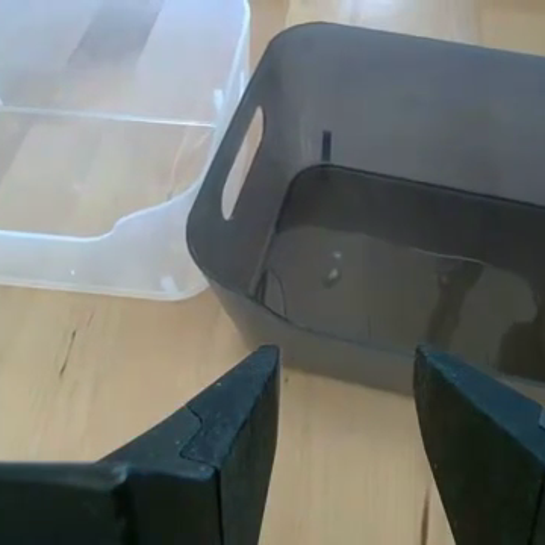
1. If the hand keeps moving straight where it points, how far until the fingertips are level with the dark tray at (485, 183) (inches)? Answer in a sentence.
To be level with the dark tray at (485, 183), the gripper must still advance 6.7 in.
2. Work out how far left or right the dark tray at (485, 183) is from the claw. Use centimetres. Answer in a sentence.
The lateral shift required before the jaws line up with the dark tray at (485, 183) is 9.0 cm right.
